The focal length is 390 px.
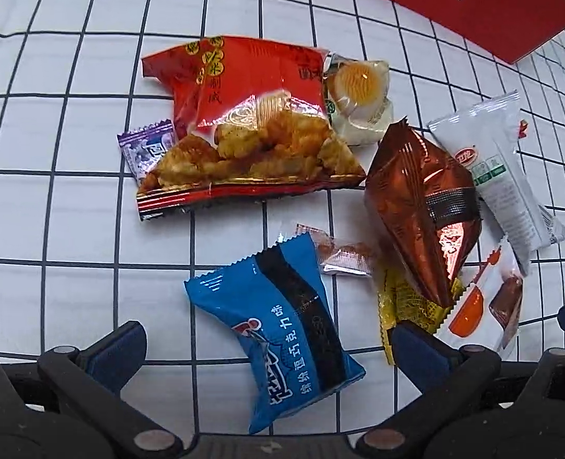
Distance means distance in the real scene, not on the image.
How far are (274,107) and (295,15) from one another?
0.14m

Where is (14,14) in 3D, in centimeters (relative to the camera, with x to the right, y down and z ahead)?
(-17.3, -14.0, 18.1)

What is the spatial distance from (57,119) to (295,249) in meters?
0.15

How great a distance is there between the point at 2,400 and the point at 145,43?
0.21 m

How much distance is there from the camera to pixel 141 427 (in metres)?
0.06

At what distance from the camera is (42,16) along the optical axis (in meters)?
0.19

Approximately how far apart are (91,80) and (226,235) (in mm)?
118

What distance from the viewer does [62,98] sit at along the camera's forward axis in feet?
0.60

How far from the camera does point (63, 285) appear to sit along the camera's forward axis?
0.548ft

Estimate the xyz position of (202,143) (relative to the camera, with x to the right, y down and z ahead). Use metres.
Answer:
(-0.032, -0.034, 0.152)

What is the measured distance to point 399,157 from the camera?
6.60 inches

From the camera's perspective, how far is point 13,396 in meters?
0.07

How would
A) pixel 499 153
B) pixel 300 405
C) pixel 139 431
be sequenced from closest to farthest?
pixel 139 431, pixel 300 405, pixel 499 153

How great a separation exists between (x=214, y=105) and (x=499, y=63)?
0.998 feet

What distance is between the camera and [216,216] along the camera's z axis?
198 millimetres

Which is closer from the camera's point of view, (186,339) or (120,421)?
(120,421)

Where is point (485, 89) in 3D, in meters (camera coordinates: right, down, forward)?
(0.176, -0.120, 0.290)

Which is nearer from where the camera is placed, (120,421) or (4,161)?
(120,421)

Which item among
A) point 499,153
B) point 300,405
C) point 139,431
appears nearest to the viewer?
point 139,431

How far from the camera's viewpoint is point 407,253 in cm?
16.8

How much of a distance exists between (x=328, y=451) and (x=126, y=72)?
21.3cm

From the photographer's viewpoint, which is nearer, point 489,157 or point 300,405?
point 300,405

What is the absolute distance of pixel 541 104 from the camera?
320 millimetres
